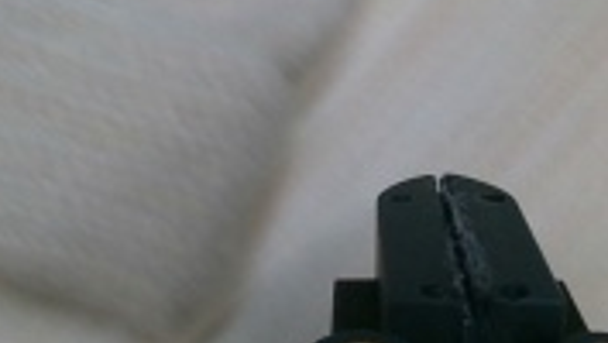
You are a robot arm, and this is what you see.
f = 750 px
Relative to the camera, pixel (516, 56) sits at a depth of 150 millimeters.
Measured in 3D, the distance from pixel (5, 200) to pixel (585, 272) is 105 millimeters.
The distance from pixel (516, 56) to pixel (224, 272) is 73 millimeters.
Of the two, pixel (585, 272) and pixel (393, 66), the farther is pixel (393, 66).
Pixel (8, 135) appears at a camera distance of 147 millimeters.
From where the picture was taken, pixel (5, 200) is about 140 millimeters away.
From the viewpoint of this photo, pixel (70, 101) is 149 millimeters away.
